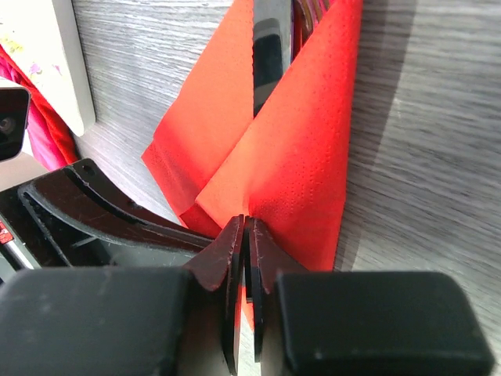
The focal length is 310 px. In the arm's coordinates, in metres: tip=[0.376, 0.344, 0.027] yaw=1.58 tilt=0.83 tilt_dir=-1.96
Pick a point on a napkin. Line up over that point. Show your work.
Napkin: pixel (301, 150)
Going straight down, the gripper lands at: (248, 223)
Offset right in the picture ≈ 0.027 m
Offset up in the picture ≈ 0.050 m
Picture right, in the arm's axes = (cos(yaw), sin(yaw)) = (cos(1.58), sin(1.58)) = (-0.009, 1.000)
Picture up, in the arm's axes = (-sin(yaw), cos(yaw)) = (-1.000, -0.009)
Move = offset right × picture right + offset up × picture up = 0.027 × (-0.009, 1.000) + 0.050 × (-1.000, -0.009) = (-0.050, 0.027) m
Target = tip + move = (0.376, 0.344) + (-0.050, 0.027) = (0.326, 0.371) m
Distance to move = √((-0.050)² + 0.027²) = 0.057 m
Lined up before the move (within 0.02 m)? 0.057 ≥ 0.02, so no
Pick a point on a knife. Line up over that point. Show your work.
Knife: pixel (270, 55)
Going straight down, the gripper lands at: (248, 223)
Offset right in the picture ≈ 0.010 m
Offset up in the picture ≈ 0.078 m
Picture right, in the arm's axes = (cos(yaw), sin(yaw)) = (cos(1.58), sin(1.58)) = (-0.009, 1.000)
Picture up, in the arm's axes = (-sin(yaw), cos(yaw)) = (-1.000, -0.009)
Move = offset right × picture right + offset up × picture up = 0.010 × (-0.009, 1.000) + 0.078 × (-1.000, -0.009) = (-0.078, 0.009) m
Target = tip + move = (0.376, 0.344) + (-0.078, 0.009) = (0.298, 0.353) m
Distance to move = √((-0.078)² + 0.009²) = 0.079 m
Lined up before the move (within 0.02 m)? 0.079 ≥ 0.02, so no
